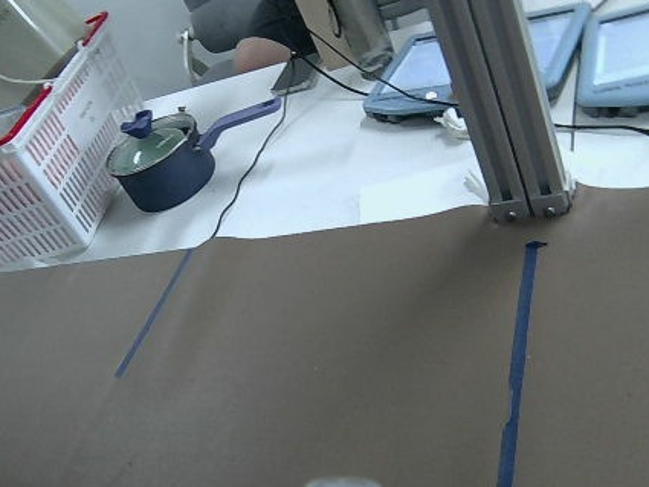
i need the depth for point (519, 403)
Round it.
~0.50 m

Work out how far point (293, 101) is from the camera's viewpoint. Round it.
~1.28 m

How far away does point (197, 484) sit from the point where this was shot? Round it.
~0.56 m

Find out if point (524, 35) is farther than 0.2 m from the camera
yes

